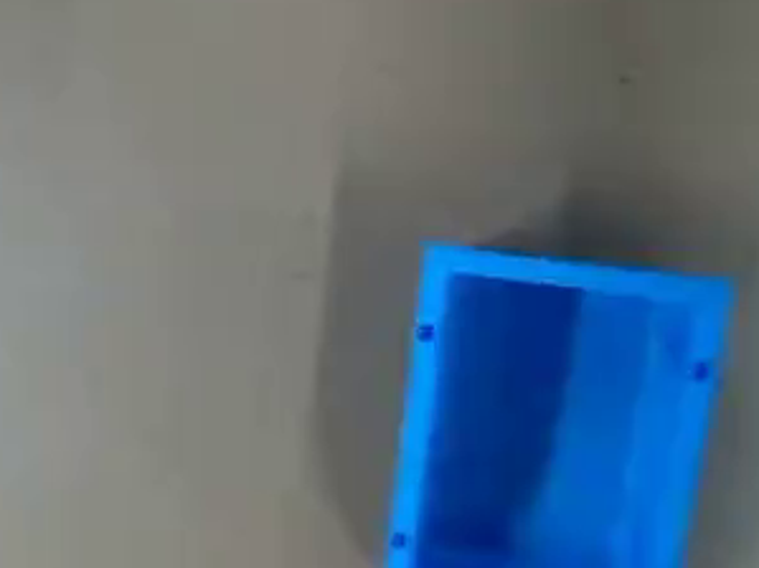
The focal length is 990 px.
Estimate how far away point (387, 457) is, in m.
0.48
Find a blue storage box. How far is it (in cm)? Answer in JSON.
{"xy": [564, 376], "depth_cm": 45.1}
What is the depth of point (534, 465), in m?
0.46
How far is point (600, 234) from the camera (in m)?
0.44
